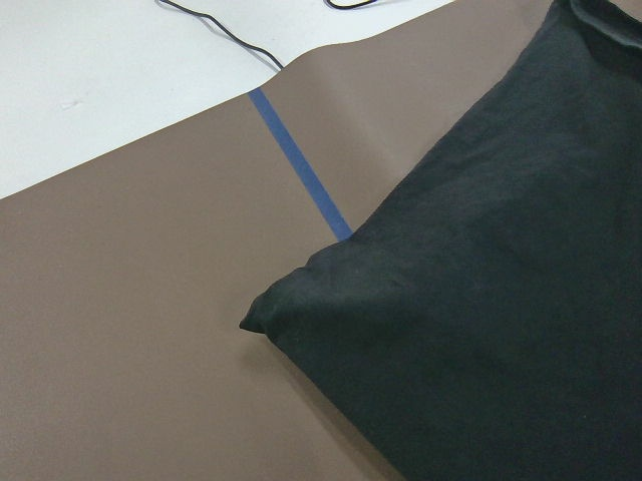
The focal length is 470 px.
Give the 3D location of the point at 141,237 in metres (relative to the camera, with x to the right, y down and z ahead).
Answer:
(-0.113, -0.003, 0.294)

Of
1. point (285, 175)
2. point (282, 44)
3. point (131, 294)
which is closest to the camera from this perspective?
point (131, 294)

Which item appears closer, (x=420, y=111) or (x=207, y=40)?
(x=420, y=111)

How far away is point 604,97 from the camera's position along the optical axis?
300mm

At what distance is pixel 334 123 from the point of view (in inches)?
12.59

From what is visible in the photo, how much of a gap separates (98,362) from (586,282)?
0.879 feet

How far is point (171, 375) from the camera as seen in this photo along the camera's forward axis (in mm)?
253

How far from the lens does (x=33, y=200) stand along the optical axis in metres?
0.315

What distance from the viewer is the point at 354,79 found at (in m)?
0.337

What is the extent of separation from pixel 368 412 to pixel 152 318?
0.133m

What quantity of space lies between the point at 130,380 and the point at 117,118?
327mm

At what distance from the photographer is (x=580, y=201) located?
261 mm

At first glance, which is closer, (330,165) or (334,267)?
(334,267)

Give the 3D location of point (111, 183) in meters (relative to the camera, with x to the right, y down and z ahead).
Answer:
(-0.142, -0.040, 0.315)

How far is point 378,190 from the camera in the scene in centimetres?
29.3

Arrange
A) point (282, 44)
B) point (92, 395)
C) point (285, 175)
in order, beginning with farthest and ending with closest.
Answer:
point (282, 44) > point (285, 175) > point (92, 395)

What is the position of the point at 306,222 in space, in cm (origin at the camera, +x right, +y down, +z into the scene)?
(-0.9, -1.3, 28.7)

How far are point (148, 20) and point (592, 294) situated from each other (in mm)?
553

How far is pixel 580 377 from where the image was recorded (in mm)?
225

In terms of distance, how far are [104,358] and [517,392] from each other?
0.714 ft

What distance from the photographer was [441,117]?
0.317 m

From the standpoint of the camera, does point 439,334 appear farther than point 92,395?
No

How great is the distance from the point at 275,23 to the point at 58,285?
389 millimetres
